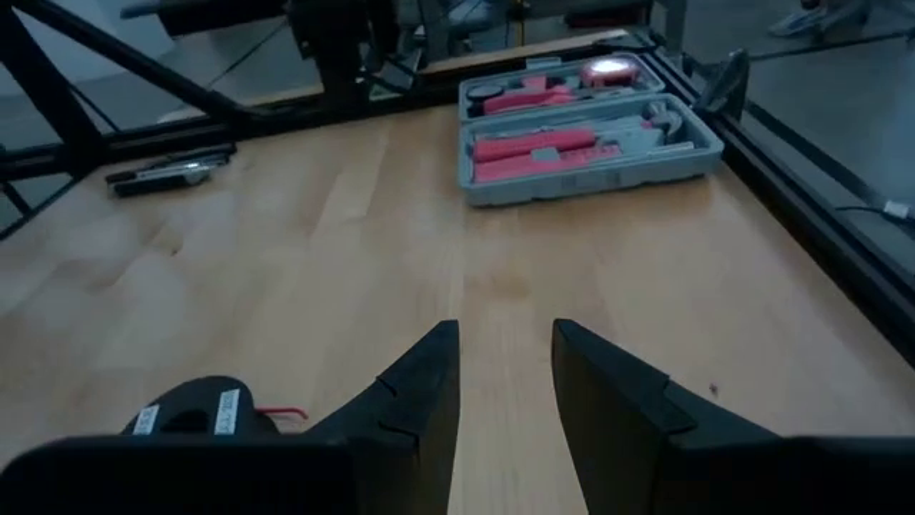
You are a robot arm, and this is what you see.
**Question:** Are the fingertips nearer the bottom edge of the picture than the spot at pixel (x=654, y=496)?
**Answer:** No.

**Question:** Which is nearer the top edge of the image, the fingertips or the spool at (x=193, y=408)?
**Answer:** The fingertips are nearer the top of the image than the spool at (x=193, y=408).

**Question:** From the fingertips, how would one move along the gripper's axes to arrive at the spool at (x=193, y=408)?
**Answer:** Move the gripper 142 mm left, 92 mm down and 90 mm forward.

